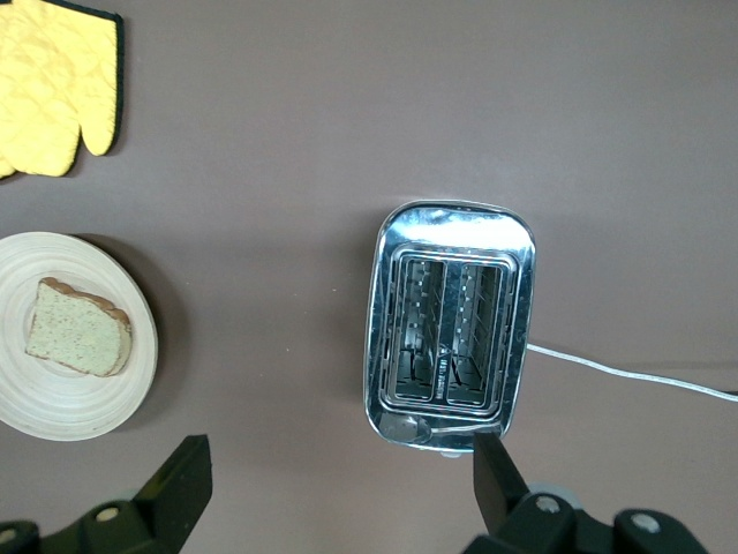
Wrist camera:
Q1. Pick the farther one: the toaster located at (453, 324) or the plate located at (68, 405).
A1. plate

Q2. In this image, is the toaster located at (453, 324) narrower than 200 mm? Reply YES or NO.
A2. YES

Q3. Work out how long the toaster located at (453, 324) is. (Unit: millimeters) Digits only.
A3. 243

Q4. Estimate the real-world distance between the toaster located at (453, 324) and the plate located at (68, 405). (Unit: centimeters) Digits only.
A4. 58.8

